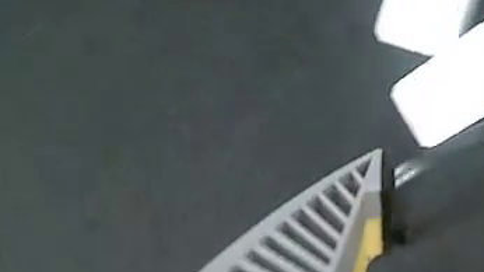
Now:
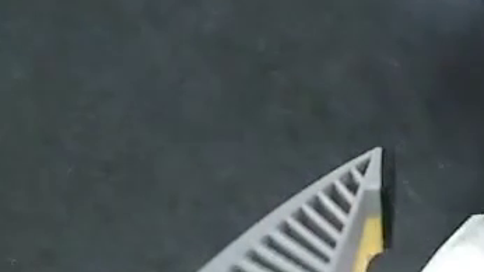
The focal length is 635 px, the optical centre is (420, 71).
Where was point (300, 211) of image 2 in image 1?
on the gripper
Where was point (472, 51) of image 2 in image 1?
hidden
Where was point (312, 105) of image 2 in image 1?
hidden
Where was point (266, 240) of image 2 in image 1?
on the gripper
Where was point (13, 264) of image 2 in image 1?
out of view
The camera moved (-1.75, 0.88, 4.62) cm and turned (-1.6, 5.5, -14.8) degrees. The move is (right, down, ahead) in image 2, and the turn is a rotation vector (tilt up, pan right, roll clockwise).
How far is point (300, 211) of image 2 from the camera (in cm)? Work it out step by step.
Same point in image 1: it moves with the camera, so can't triangulate
Depth by eye ≈ 10.8 cm
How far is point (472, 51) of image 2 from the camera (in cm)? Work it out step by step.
Same point in image 1: hidden, so can't triangulate
Depth by eye ≈ 15.1 cm
